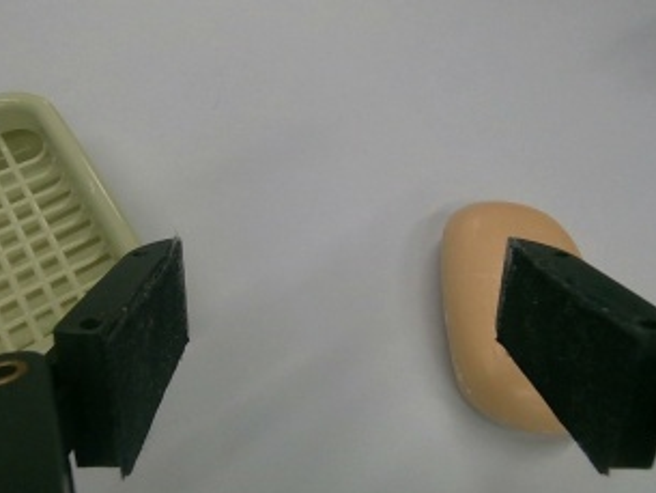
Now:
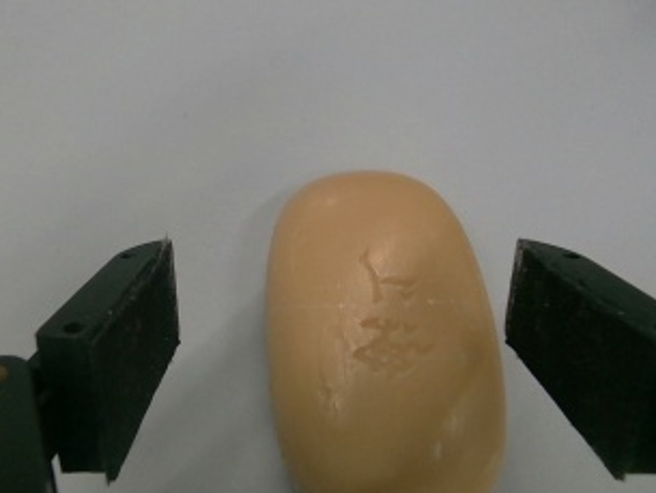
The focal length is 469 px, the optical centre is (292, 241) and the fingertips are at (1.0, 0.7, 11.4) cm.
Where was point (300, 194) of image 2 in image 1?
[460, 211]
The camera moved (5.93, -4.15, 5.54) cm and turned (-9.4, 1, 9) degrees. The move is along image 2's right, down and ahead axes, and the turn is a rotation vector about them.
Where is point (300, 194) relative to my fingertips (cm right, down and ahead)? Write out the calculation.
In image 1: (460, 211)
Lens distortion: small
Corrected for the turn = (460, 211) rotated by (9.4, -1, -9) degrees = (443, 107)
Disparity in x = 443 - 300 = 143 px
Pixels from centre = 443 - 292 = 151 px
Depth = (focal length · move right - pixels from centre · move ahead) / disparity = (469 · 5.93 - 151 · 5.54) / 143 = (2781.17 - 836.54) / 143 = 1944.63 / 143 = 13.6 cm
Right of the camera = (x - centre x) · depth / focal length = (300 - 292) · 13.6 / 469 = 0.2 cm
Down from the camera = (y - centre y) · depth / focal length = (194 - 241) · 13.6 / 469 = -1.4 cm
From the fingertips = (right, down, depth) - fingertips = (0.2, -1.4, 13.6) - (1.0, 0.7, 11.4) = (-0.8, -2.1, 2.2) cm
Between the fingers? no
